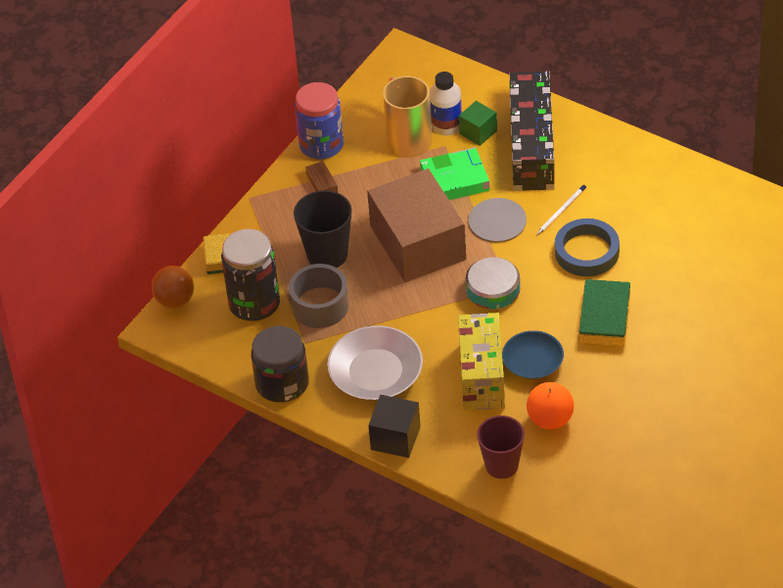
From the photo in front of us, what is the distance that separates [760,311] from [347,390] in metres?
0.655

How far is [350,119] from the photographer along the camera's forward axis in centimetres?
454.5

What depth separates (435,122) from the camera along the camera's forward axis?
449.7 cm

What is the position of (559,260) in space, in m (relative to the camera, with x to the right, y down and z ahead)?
(0.265, -0.053, 4.302)

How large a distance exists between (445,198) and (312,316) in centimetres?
28.7

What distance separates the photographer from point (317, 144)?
14.615 ft

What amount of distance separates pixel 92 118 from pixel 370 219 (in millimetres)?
478

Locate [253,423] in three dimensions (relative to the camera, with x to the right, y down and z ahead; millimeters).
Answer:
(-270, 252, 5308)

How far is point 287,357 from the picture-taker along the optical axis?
4095 mm

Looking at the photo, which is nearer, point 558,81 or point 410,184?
point 410,184

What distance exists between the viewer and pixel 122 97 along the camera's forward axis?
4.453 m

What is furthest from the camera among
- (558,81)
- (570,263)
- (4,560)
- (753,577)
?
(558,81)

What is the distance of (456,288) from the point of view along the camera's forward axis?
428.9 centimetres

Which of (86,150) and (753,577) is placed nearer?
(753,577)

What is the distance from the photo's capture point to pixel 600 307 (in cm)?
421.2

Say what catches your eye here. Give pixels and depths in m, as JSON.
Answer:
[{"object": "jar", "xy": [250, 274], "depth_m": 4.179}]

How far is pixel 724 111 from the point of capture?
5789 millimetres

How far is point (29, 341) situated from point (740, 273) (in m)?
1.172
